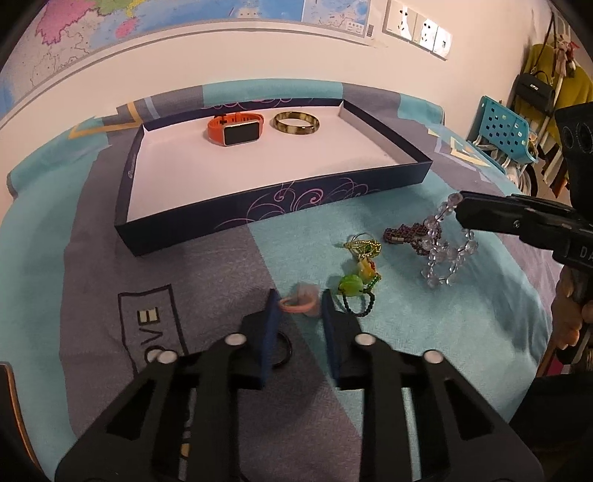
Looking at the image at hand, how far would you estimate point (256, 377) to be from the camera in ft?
0.209

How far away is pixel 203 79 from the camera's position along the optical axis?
268mm

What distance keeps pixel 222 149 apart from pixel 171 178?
6.7 centimetres

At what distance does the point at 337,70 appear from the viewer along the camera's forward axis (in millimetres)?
342

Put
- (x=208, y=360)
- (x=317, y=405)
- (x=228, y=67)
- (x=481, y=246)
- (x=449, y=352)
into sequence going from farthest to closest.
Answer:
(x=228, y=67) > (x=481, y=246) > (x=449, y=352) > (x=317, y=405) > (x=208, y=360)

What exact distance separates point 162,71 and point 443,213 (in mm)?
392

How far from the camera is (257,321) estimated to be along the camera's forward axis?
0.298 feet

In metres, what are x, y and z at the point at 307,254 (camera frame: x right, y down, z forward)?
(0.006, 0.010, 0.153)

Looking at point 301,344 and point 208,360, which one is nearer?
point 208,360

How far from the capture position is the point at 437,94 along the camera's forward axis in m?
0.458

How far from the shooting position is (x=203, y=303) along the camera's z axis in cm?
12.1

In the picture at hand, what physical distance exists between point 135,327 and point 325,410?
11.6cm

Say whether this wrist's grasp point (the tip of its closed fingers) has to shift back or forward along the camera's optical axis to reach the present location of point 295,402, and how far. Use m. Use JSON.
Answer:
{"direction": "back", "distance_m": 0.038}

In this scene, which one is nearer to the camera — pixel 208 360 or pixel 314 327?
pixel 208 360

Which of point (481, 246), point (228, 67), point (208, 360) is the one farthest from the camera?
point (228, 67)

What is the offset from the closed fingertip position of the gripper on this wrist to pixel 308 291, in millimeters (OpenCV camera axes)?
(6, -5, -2)

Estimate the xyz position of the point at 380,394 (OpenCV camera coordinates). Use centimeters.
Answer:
(2.4, 4.5, 5.1)

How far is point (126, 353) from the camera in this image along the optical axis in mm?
89

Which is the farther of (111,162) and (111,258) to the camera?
(111,162)

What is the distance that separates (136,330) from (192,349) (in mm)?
38

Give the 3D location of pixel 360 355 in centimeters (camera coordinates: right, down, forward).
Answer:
(2.2, 4.1, 7.2)

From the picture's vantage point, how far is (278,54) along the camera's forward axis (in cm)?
28.4

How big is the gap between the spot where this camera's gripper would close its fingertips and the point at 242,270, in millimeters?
39

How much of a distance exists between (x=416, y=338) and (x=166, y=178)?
242 millimetres

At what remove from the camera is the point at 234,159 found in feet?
0.692

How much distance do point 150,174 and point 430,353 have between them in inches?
9.97

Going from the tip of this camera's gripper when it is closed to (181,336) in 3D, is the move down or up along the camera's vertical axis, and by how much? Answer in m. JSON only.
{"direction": "down", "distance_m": 0.019}
